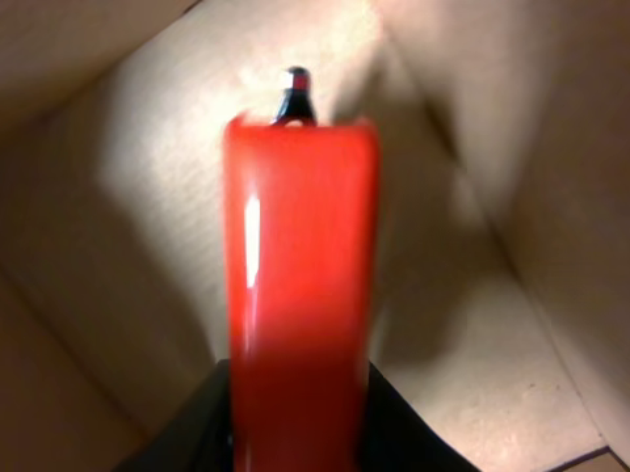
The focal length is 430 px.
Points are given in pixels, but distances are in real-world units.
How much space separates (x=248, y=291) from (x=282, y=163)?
0.020 meters

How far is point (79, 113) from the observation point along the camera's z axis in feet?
0.359

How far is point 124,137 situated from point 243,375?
0.077m

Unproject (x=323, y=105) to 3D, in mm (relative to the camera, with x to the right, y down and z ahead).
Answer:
(2, -34, 112)

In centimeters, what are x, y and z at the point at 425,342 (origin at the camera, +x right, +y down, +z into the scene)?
(3.4, 3.3, 13.3)

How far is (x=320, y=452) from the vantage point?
0.230 feet

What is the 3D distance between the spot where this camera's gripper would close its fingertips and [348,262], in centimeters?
4.4

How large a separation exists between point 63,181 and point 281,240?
8.5 centimetres

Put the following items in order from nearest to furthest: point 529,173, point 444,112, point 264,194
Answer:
point 264,194 → point 529,173 → point 444,112

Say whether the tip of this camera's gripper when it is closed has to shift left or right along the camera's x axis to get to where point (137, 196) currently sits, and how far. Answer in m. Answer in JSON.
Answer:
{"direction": "left", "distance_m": 0.045}

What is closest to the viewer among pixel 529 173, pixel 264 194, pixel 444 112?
pixel 264 194

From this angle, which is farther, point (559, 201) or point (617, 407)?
point (617, 407)

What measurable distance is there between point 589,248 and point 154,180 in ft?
0.336

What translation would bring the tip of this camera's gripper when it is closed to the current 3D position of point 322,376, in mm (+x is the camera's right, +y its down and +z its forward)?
(6, -12, -27)

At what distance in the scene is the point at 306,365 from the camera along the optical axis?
0.220ft

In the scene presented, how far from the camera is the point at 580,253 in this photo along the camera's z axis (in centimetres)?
8.3

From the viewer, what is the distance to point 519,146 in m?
0.080

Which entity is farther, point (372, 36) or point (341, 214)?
point (372, 36)

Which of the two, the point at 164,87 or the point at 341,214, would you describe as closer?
the point at 341,214

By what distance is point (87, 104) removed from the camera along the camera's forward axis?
0.109 metres

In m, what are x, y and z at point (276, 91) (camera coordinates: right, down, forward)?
(-0.010, -0.038, 0.110)

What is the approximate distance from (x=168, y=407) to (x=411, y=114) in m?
0.117

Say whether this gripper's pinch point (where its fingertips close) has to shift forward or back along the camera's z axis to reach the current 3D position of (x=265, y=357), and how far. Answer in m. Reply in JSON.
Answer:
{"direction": "back", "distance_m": 0.028}

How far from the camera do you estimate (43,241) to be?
11.9 cm

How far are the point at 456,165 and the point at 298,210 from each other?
0.072m

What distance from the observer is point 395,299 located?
12.9cm

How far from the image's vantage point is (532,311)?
0.437 feet
